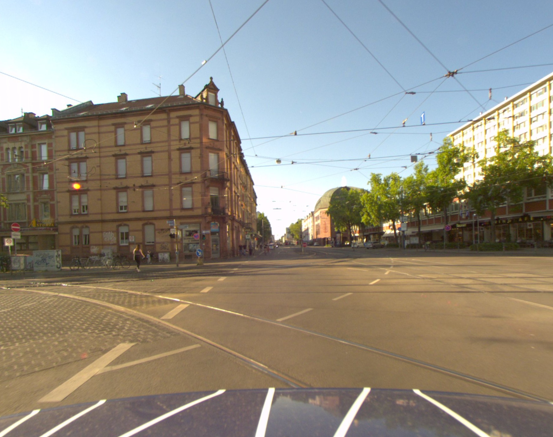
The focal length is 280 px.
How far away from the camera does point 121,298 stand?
341 inches

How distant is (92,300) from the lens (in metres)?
8.47

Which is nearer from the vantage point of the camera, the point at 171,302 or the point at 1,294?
the point at 171,302

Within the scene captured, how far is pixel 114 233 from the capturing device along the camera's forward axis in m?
31.4

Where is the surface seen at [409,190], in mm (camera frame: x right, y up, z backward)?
(22826, 4505, -49734)

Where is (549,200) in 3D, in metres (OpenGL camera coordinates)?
(29.74, 1.82, -31.59)

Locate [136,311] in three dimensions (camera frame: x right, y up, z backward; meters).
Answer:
(-3.50, -2.34, -6.78)

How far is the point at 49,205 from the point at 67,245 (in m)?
5.13

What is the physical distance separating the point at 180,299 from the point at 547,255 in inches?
513

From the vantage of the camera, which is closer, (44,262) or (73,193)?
(44,262)

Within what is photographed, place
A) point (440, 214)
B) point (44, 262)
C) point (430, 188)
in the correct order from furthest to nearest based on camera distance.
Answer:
point (440, 214) > point (430, 188) > point (44, 262)

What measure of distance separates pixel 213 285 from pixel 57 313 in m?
5.13

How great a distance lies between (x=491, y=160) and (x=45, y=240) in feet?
171

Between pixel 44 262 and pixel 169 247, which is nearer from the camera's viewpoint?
pixel 44 262

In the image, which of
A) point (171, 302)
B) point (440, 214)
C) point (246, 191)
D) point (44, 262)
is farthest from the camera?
point (246, 191)

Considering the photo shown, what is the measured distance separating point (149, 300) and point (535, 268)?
10.8m

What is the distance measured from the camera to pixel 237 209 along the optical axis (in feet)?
125

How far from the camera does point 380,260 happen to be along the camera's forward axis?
10.9 m

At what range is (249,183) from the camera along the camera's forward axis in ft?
200

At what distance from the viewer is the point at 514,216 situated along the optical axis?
36632mm

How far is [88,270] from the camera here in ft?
67.3

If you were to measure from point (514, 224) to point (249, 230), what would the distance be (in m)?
37.2

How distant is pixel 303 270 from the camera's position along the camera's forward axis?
8.73 meters
